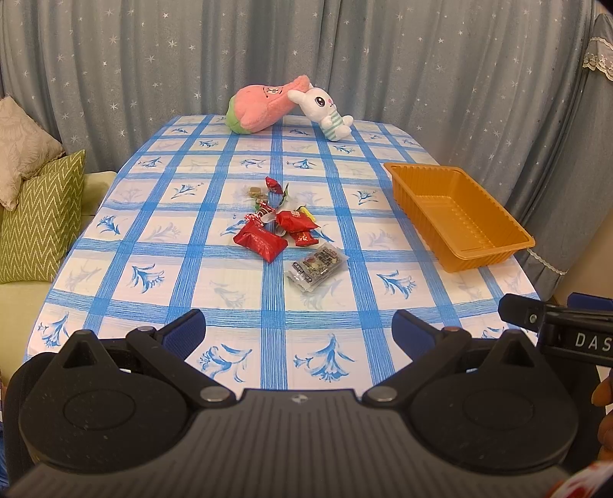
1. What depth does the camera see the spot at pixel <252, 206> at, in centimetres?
49.0 centimetres
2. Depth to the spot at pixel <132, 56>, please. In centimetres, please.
71.2 centimetres
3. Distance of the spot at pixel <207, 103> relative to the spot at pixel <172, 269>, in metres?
0.743 metres
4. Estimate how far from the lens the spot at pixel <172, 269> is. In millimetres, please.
368 millimetres
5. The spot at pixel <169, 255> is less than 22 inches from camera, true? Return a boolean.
True
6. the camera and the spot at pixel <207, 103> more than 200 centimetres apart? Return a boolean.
False
